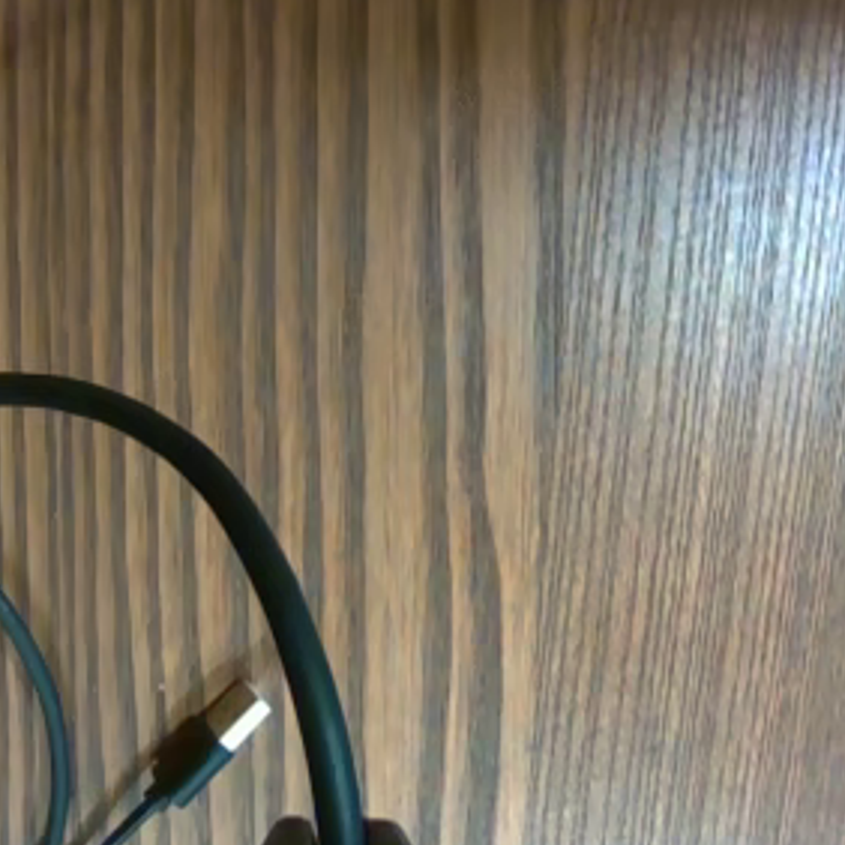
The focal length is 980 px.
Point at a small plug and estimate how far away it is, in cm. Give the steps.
Location: (202, 747)
Edge pixels: (155, 795), (252, 689)
Apparent size = √((252 − 155)² + (795 − 689)²) = 144 px
Physical size ≈ 3.2 cm
Distance = focal length × physical size ÷ apparent size = 980 × 3.2 ÷ 144 = 21.8 cm
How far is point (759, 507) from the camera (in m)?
0.223
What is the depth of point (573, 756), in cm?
22.7
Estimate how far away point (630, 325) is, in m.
0.214
